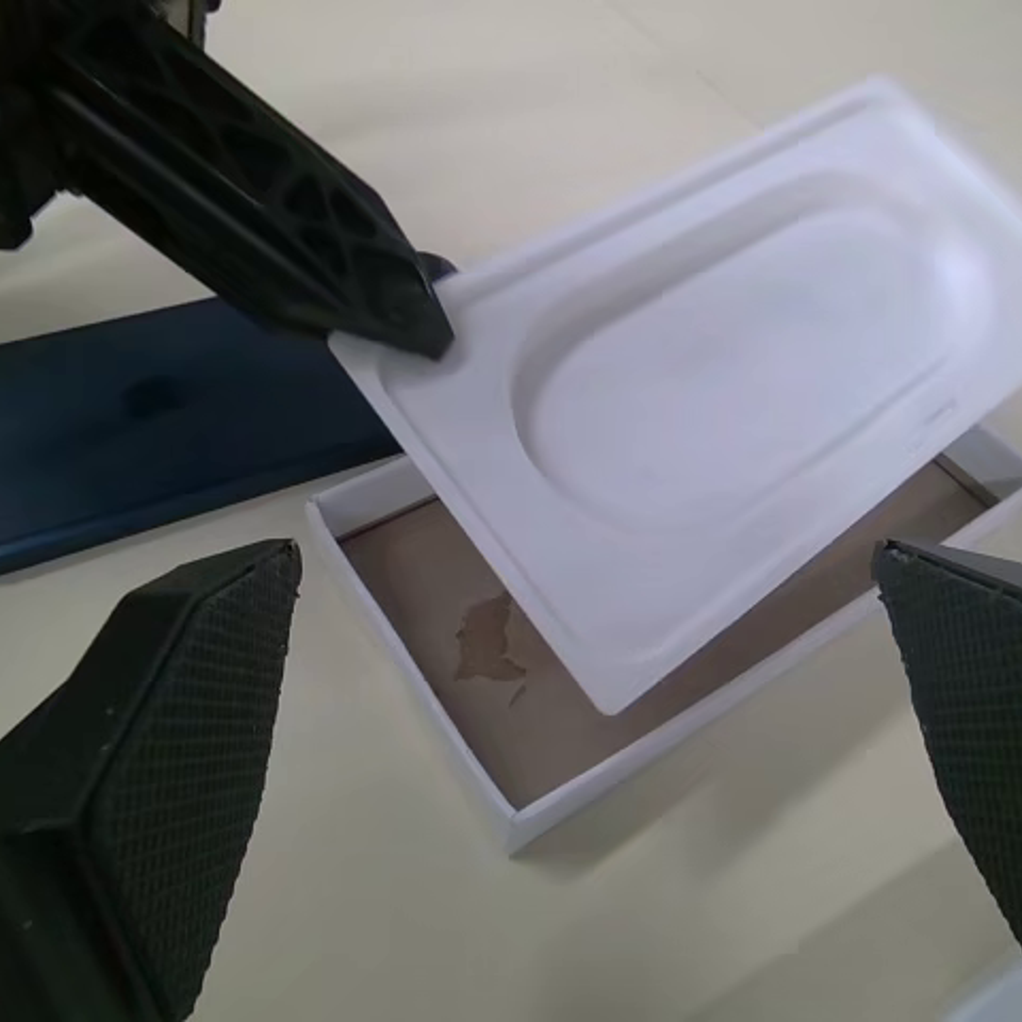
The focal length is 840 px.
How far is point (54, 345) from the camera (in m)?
0.239
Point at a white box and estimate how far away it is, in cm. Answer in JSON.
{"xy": [978, 463], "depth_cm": 23.3}
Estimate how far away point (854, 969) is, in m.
0.155
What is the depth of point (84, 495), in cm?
21.0
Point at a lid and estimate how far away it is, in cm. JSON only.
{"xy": [680, 388], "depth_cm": 17.5}
